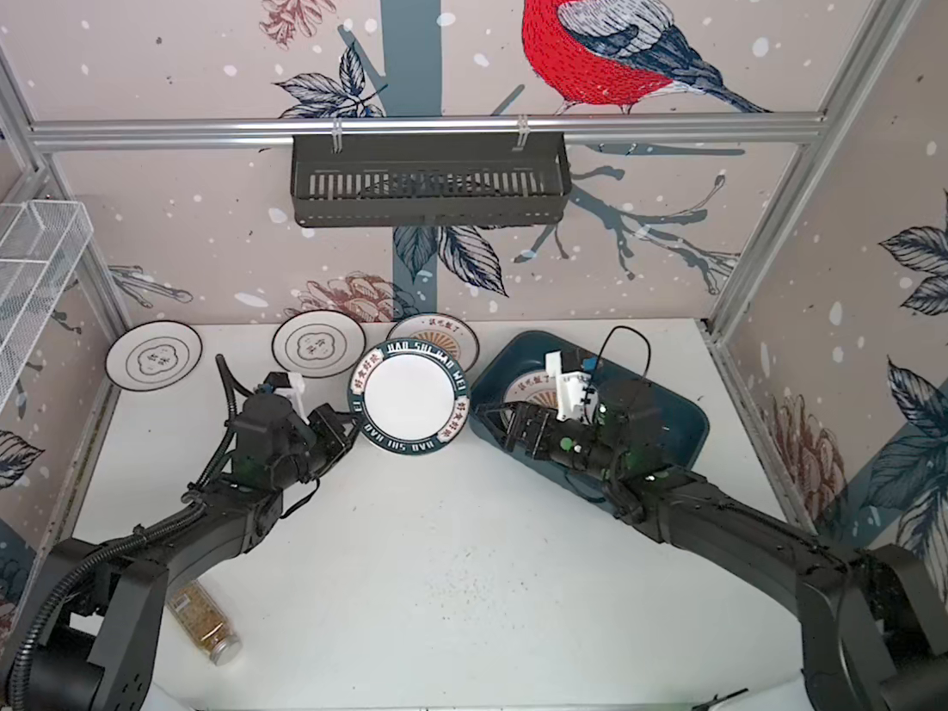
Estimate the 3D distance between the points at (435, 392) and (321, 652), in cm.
39.1
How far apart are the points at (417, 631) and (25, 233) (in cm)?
79.3
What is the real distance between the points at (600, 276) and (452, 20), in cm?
54.7
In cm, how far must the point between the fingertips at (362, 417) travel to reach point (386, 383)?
6.6
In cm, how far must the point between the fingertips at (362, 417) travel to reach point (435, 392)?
11.5
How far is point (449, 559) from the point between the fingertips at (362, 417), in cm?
25.0
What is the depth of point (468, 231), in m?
1.124
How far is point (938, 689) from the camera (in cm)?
44.3
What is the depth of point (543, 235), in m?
1.127
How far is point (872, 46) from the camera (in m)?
0.839
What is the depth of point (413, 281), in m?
1.200
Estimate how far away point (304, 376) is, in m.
1.143
